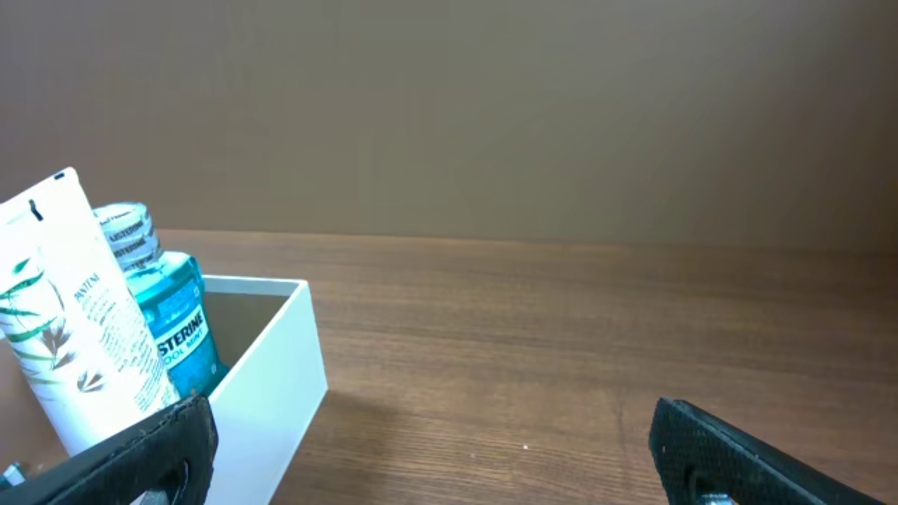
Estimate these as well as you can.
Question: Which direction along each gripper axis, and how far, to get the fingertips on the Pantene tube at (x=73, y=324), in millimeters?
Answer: left by 139 mm, down by 24 mm and forward by 69 mm

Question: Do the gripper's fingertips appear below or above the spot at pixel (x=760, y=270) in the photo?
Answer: below

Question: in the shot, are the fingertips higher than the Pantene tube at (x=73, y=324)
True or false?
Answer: false

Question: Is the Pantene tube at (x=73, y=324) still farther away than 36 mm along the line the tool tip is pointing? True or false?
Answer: true

